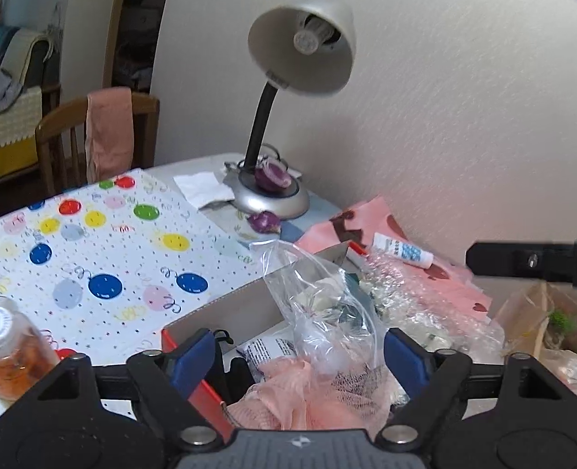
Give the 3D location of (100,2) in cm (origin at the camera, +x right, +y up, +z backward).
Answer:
(-101.9, 126.1, -132.2)

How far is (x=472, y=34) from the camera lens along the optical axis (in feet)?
1.532

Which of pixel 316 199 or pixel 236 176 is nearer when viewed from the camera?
pixel 236 176

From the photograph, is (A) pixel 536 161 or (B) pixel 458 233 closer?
(A) pixel 536 161

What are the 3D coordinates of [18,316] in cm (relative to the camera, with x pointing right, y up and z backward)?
(-16.6, -4.7, -15.7)

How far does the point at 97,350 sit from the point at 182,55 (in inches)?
33.64

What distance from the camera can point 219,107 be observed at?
86.3cm

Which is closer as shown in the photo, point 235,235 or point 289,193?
point 235,235

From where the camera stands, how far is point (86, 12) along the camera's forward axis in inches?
51.07

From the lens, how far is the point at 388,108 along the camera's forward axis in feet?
2.037

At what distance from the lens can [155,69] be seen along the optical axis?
0.958 m

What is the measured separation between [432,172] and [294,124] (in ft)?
1.076

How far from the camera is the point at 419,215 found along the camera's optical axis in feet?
2.180

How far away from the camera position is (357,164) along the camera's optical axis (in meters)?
0.706

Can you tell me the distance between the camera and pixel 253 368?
1.152 feet

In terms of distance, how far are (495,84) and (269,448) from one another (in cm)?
64.2

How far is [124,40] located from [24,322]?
12.170 feet

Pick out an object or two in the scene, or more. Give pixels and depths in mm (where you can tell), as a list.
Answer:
- pink mesh puff (303, 391)
- open cardboard box (230, 309): 326 mm
- silver desk lamp (303, 52): 393 mm
- cut red onion (274, 176): 597 mm
- clear plastic bag (322, 309)
- dotted tablecloth (88, 245): 442 mm
